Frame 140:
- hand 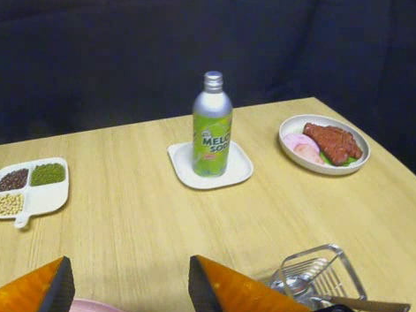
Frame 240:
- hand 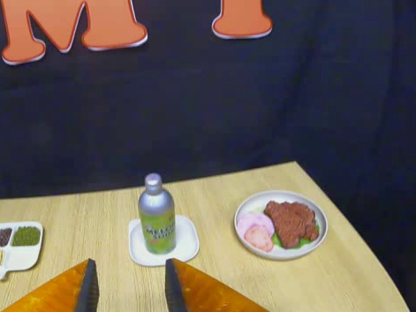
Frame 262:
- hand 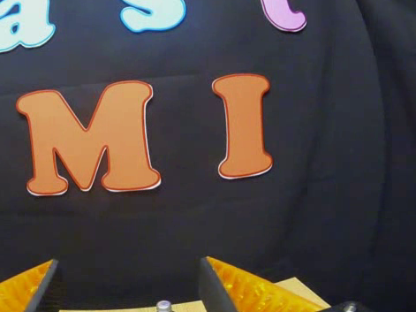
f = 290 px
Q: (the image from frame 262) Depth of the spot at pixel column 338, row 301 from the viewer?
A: Depth: 93.0 centimeters.
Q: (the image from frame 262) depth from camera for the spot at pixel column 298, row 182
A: 83.9 centimeters.
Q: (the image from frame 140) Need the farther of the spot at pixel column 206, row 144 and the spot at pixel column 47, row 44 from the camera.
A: The spot at pixel column 47, row 44 is deeper.
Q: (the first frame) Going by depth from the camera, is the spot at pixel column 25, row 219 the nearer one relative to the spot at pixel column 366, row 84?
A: Yes
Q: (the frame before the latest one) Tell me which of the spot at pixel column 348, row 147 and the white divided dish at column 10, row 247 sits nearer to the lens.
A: Pretty sure it's the white divided dish at column 10, row 247.
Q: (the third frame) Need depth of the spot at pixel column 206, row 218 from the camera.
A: 77.8 centimeters, roughly.
